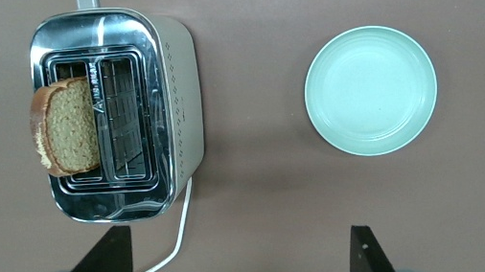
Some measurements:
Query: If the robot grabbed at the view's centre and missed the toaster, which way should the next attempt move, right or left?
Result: Left
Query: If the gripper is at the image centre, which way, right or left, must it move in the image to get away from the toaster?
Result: Right
